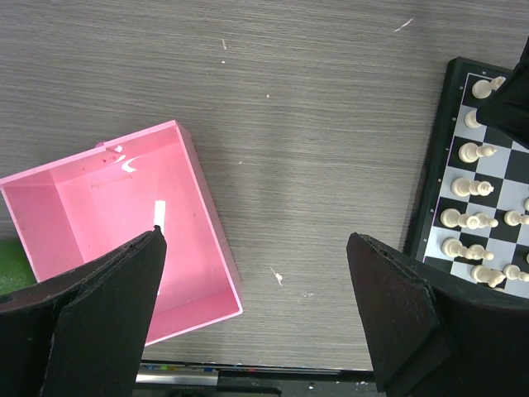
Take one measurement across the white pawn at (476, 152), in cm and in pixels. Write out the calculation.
True size ≈ 3.4 cm
Endpoints: (459, 152), (495, 152)
Apparent size = 495 − 459 = 36 px
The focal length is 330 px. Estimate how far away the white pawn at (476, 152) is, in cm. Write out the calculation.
Depth = focal length × true size ÷ apparent size = 330 × 3.4 ÷ 36 = 31.2 cm
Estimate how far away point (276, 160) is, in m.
0.335
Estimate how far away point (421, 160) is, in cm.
34.3
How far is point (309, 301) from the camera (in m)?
0.347
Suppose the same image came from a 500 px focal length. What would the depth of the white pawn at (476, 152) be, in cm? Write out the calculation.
Depth = focal length × true size ÷ apparent size = 500 × 3.4 ÷ 36 = 47.2 cm
